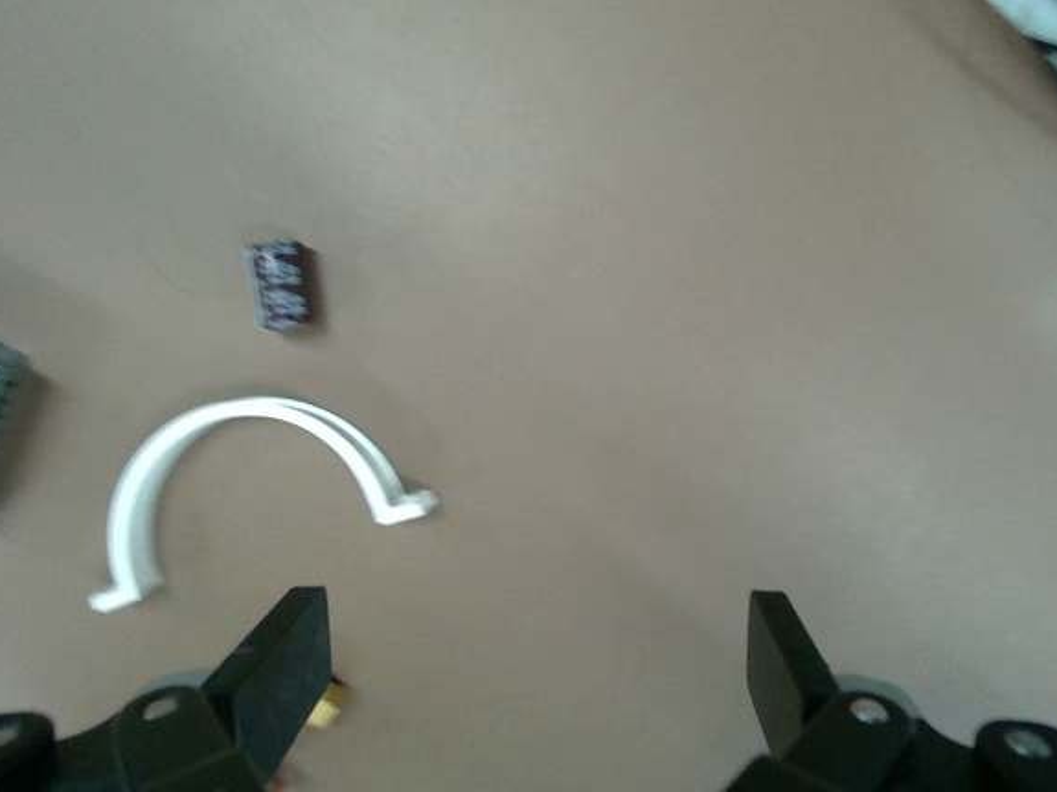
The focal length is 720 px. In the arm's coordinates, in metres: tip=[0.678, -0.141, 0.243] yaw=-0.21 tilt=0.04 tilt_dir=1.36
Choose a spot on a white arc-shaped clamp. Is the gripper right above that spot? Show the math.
White arc-shaped clamp: pixel (133, 563)
Where the gripper would land: (566, 447)
Offset right in the picture ≈ -0.247 m
Offset up in the picture ≈ -0.061 m
Picture right, in the arm's axes = (cos(yaw), sin(yaw)) = (cos(-0.21), sin(-0.21)) = (0.978, -0.208)
Picture up, in the arm's axes = (-sin(yaw), cos(yaw)) = (0.208, 0.978)
Move = offset right × picture right + offset up × picture up = -0.247 × (0.978, -0.208) + (-0.061) × (0.208, 0.978) = (-0.254, -0.008) m
Target = tip + move = (0.678, -0.141) + (-0.254, -0.008) = (0.424, -0.149) m
Distance to move = √((-0.254)² + (-0.008)²) = 0.254 m
Lined up (within 0.02 m)? 0.254 ≥ 0.02, so no
